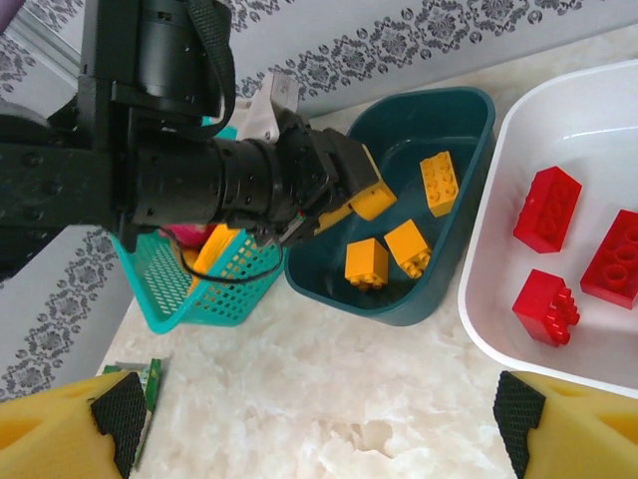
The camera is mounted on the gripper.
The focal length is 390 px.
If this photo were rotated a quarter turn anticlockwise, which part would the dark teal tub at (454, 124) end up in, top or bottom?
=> top
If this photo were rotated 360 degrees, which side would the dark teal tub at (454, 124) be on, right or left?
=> right
